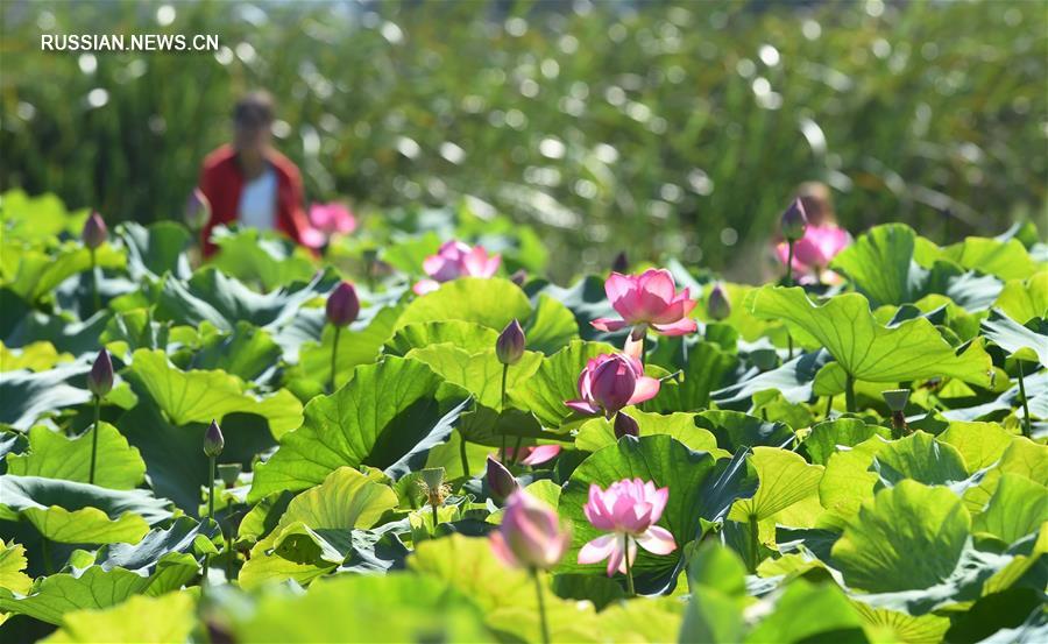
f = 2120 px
(1) Compute the depth of the blooming lotus flower near x=648, y=304 in camera coordinates. Measure in feet. Digits only.
Solution: 12.5
(2) Which is farther from the spot the photo was taken from, the green lotus leaf near x=362, y=613 or the green stem near x=790, y=284?
Solution: green stem
(3) How far is the blooming lotus flower near x=648, y=304 from the green stem near x=790, y=284? Measure in feet. Digits only.
Solution: 2.4
